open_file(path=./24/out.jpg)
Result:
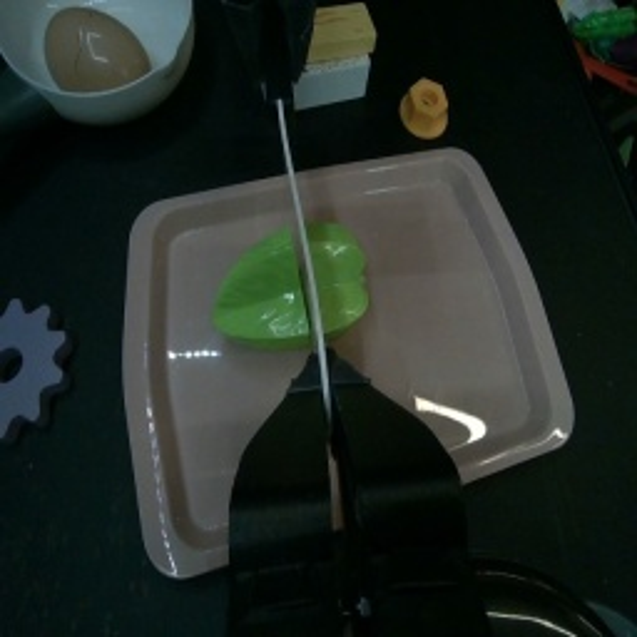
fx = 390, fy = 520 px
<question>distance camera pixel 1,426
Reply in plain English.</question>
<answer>Looks like 17.1 centimetres.</answer>
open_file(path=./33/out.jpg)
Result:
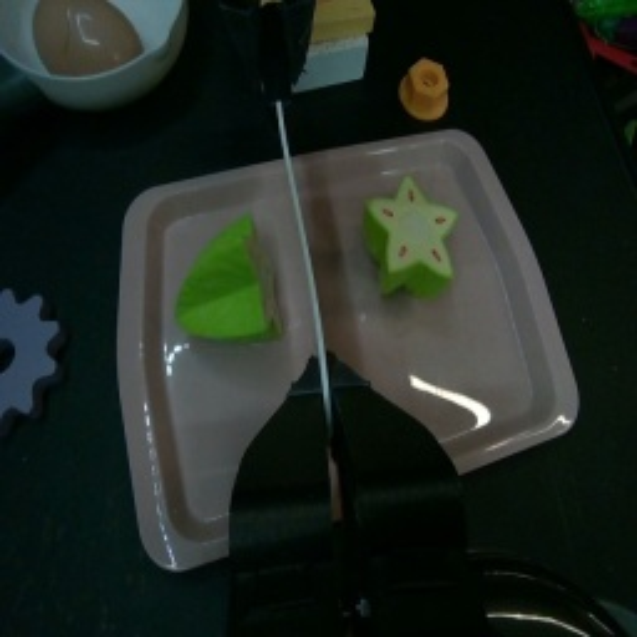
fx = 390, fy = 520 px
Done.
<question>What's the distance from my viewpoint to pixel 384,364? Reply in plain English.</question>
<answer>Maybe 18.8 centimetres.</answer>
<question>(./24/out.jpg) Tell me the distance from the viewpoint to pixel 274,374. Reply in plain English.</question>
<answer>Roughly 18.9 centimetres.</answer>
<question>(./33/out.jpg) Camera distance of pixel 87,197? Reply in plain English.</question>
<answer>Maybe 20.7 centimetres.</answer>
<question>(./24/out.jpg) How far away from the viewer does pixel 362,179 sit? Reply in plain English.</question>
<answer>Its depth is about 22.6 centimetres.</answer>
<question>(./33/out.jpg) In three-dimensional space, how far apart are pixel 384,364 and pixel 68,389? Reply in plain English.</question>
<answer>That's roughly 14.7 centimetres.</answer>
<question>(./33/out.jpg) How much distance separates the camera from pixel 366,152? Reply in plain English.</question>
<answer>21.9 centimetres.</answer>
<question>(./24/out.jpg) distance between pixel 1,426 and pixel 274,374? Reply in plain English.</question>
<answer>Best guess: 12.2 centimetres.</answer>
